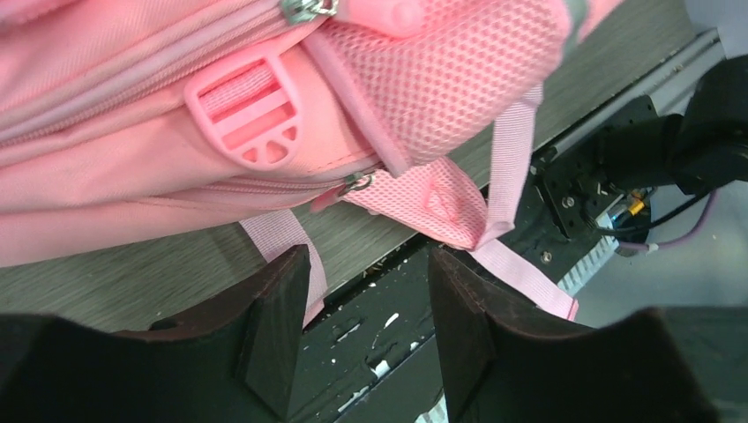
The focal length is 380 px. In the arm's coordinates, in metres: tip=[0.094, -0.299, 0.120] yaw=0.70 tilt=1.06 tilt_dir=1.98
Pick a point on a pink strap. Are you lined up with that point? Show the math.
Pink strap: pixel (276, 233)
Going straight down, the gripper lands at: (292, 258)
Gap right in the image ≈ -0.012 m
Gap up in the image ≈ 0.015 m
Image right, in the arm's axes = (cos(yaw), sin(yaw)) = (cos(0.70), sin(0.70)) = (0.765, 0.644)
Image up, in the arm's axes = (-sin(yaw), cos(yaw)) = (-0.644, 0.765)
Move = gap right * image right + gap up * image up = -0.012 * (0.765, 0.644) + 0.015 * (-0.644, 0.765) = (-0.019, 0.004) m
Target = tip + move = (0.094, -0.299) + (-0.019, 0.004) = (0.075, -0.295) m
Length of the move = sqrt((-0.019)^2 + 0.004^2) = 0.019 m
Lined up (within 0.02 m)? 0.019 < 0.02, so yes
